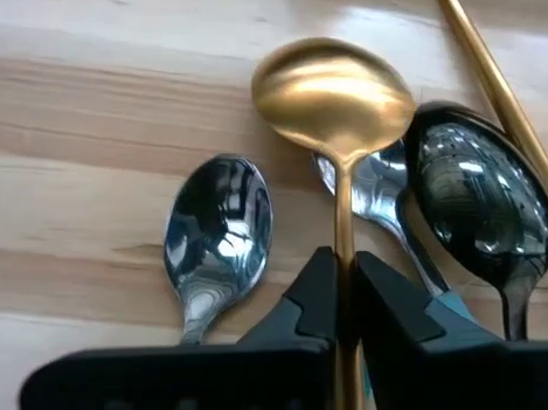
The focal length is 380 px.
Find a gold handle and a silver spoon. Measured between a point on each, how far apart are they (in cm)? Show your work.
Gold handle: pixel (521, 141), depth ≈ 12.7 cm
Silver spoon: pixel (217, 242), depth ≈ 10.4 cm
Difference across the image ≈ 10.1 cm
Depth difference = 12.7 − 10.4 = 2.3 cm
Total distance = √(difference across the image² + depth difference²) = √(10.1² + 2.3²) = 10.4 cm
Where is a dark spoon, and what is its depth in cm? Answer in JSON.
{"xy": [480, 212], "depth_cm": 10.8}
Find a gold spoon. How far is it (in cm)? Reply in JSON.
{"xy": [332, 97], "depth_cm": 11.4}
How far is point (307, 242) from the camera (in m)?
0.116
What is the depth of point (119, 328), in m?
0.105
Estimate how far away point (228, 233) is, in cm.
10.5
